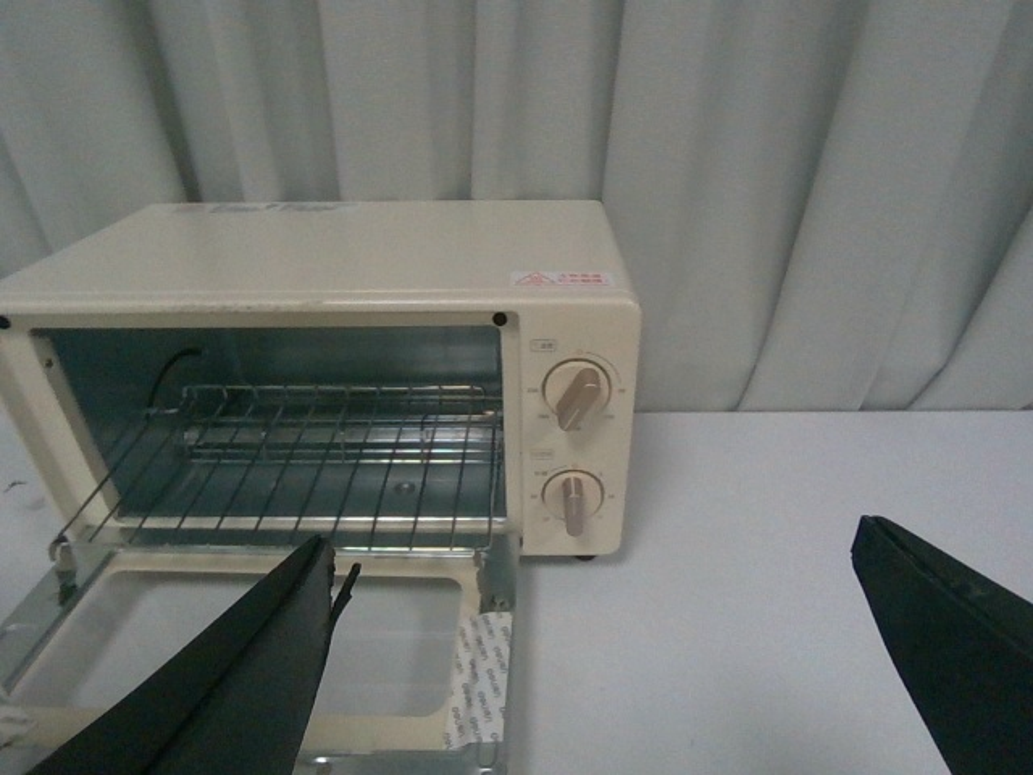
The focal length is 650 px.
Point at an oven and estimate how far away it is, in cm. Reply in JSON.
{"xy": [396, 380], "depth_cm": 54.0}
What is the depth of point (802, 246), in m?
0.494
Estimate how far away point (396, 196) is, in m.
0.487
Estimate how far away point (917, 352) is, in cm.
56.3
